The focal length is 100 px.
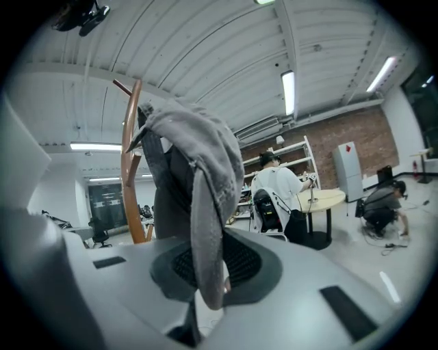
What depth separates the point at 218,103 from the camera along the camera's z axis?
5.895 ft

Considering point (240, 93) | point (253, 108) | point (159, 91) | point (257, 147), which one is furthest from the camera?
point (257, 147)

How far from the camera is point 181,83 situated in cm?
117.4

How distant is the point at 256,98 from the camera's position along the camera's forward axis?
1795 millimetres

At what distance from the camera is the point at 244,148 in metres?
3.579

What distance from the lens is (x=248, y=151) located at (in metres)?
3.507

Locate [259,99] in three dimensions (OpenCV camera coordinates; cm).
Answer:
(85.2, -161.1, 183.7)

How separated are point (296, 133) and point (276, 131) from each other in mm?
635

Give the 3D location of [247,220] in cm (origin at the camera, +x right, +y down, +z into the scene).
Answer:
(86.2, 140.9, 302.0)

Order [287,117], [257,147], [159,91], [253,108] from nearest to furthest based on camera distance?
[159,91], [253,108], [287,117], [257,147]

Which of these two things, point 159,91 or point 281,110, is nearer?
point 159,91

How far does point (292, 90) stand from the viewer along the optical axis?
1185 millimetres

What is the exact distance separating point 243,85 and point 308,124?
7.942 feet

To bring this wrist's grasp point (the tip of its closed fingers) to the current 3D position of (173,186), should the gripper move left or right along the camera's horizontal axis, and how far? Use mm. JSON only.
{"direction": "left", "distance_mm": 58}

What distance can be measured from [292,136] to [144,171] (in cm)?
530.8

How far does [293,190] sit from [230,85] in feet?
5.991

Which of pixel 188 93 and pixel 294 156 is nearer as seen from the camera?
pixel 188 93

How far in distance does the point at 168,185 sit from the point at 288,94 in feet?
7.116

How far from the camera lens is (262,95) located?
5.585 ft

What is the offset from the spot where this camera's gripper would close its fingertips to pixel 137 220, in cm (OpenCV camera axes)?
(-18.6, 5.3, 8.8)

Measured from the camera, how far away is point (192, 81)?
120.3cm

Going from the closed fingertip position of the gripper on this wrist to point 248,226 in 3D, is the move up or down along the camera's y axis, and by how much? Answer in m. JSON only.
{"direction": "down", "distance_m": 1.337}

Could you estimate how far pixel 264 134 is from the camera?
9.868 ft

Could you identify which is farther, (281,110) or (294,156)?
(294,156)

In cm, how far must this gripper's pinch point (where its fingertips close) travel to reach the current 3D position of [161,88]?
191.0

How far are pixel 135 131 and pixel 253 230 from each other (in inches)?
139.53

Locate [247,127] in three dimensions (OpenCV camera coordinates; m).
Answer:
(0.783, -1.364, 2.723)
